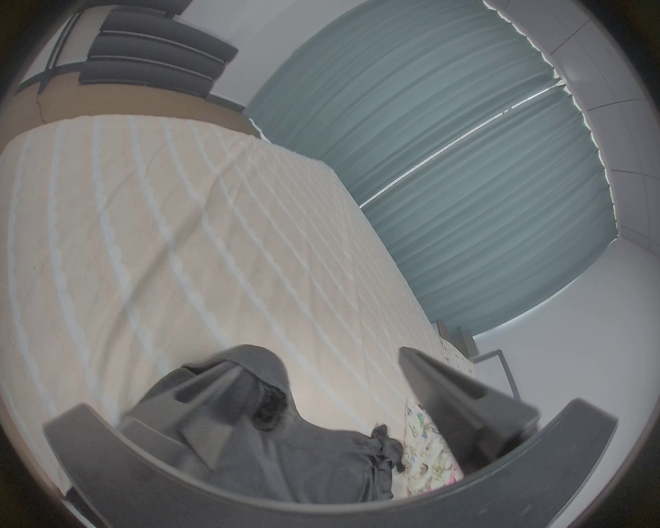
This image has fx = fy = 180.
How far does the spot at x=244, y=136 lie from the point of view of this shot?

463 mm.

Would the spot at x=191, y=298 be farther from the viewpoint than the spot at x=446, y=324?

No.

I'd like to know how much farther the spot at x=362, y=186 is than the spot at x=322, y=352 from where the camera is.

1088 mm.

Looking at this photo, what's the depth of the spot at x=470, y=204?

1124 mm.

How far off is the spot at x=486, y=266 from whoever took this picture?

1226 mm.

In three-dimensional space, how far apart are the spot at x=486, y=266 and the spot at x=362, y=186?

1284 mm.

